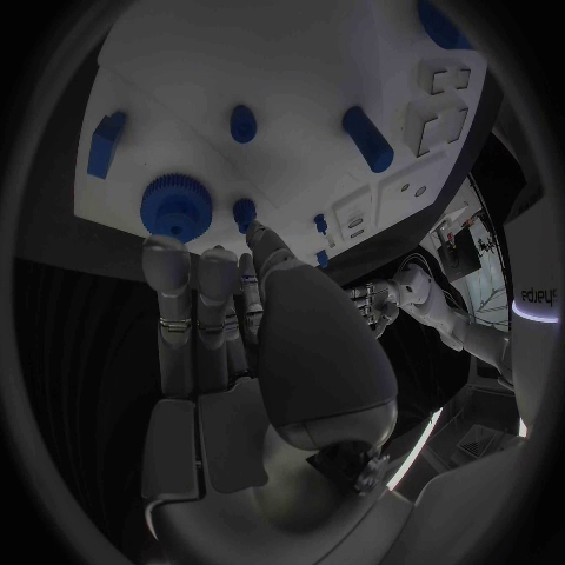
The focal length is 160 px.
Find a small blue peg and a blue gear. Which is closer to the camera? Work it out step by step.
Small blue peg: pixel (244, 212), depth ≈ 13.4 cm
Blue gear: pixel (178, 206), depth ≈ 9.9 cm
Compare the depths: 9.9 < 13.4
Closer to the camera: blue gear
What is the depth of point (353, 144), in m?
0.095
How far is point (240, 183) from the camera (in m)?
0.121
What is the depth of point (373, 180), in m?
0.155
